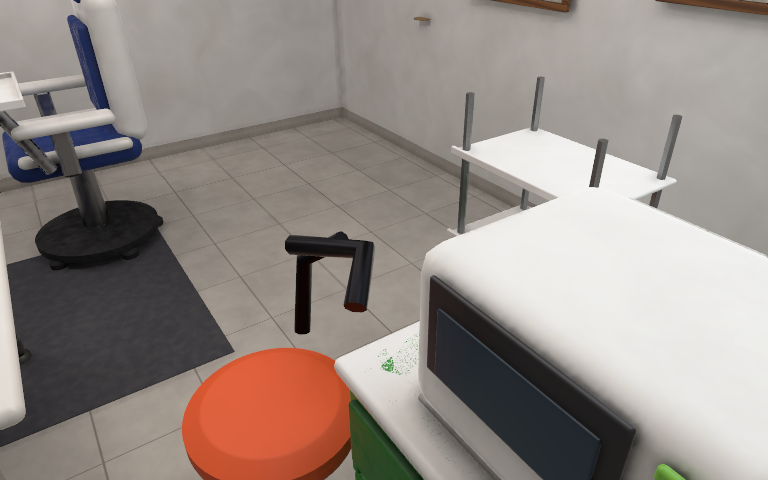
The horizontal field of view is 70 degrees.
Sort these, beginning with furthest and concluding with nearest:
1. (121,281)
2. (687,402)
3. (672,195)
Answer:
1. (121,281)
2. (672,195)
3. (687,402)

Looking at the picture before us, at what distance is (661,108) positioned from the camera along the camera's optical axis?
2.456 meters

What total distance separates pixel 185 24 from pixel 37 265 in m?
1.998

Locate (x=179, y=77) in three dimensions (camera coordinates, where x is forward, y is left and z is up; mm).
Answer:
(4071, 1513, 1202)

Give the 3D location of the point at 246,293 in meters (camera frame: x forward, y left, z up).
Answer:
(2.720, 0.680, -0.264)

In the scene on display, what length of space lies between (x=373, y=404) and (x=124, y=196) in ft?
10.492

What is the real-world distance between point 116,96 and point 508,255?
8.120 feet

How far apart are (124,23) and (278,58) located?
1148 mm

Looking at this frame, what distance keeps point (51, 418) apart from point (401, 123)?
9.878 ft

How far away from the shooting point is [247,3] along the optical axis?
4114 mm

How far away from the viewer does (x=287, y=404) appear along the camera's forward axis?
1421 millimetres

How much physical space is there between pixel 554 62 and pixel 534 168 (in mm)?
1631

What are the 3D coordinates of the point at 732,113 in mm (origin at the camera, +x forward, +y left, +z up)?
(2214, -1402, 509)

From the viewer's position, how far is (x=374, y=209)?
11.339 ft

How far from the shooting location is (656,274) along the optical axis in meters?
0.772

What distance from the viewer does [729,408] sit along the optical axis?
56.6 cm

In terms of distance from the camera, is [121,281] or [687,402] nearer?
[687,402]

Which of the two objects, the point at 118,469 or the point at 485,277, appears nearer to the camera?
the point at 485,277

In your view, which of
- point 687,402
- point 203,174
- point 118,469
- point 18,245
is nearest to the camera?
point 687,402

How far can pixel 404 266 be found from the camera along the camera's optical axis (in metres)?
2.905

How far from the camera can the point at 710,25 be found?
7.170 feet

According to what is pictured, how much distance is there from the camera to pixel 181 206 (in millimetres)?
3526

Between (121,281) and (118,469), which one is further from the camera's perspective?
(121,281)
